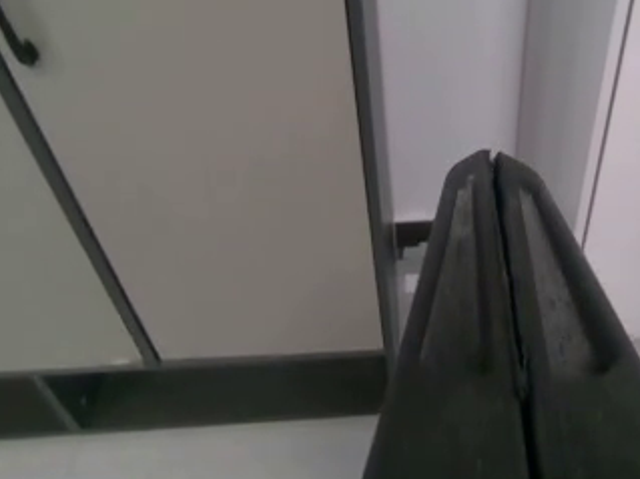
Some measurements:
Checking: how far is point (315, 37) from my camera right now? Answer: 46.2 cm
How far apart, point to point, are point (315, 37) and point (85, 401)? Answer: 59.9 cm
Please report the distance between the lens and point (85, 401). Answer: 87.1 cm
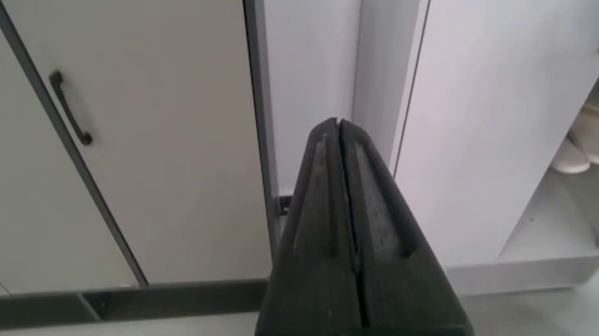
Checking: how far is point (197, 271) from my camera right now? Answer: 78.2 cm
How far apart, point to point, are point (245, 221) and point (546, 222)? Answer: 66.4 cm
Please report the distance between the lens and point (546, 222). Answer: 88.9 cm
